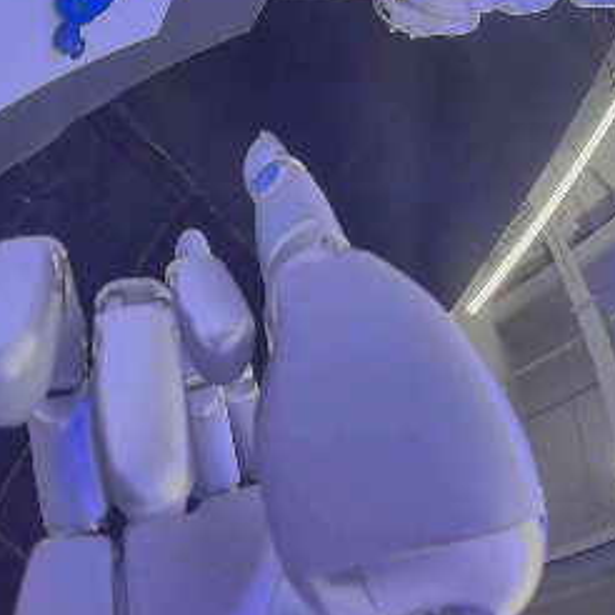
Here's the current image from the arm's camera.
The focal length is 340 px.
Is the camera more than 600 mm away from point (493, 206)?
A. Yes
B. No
A
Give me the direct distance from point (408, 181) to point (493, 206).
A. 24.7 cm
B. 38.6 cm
B
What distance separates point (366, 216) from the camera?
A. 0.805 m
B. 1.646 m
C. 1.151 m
C
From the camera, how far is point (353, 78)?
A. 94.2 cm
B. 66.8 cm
A
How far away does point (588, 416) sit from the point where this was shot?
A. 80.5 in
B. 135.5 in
A
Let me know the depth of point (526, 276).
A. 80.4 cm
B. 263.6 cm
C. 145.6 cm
B
